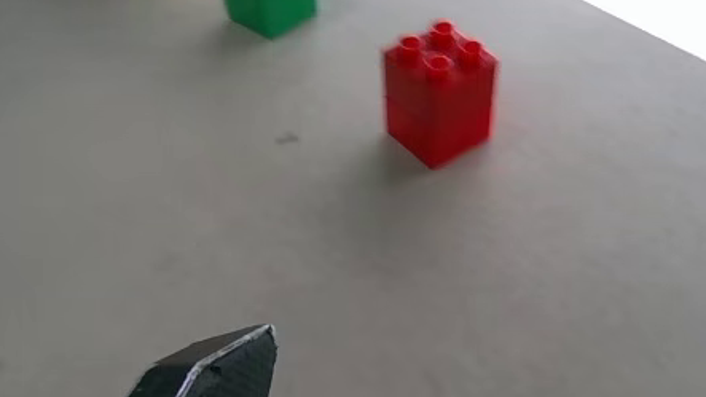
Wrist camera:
**Quick check: width of the red cube?**
38 mm

**Let me know the depth of the red cube.**
202 mm

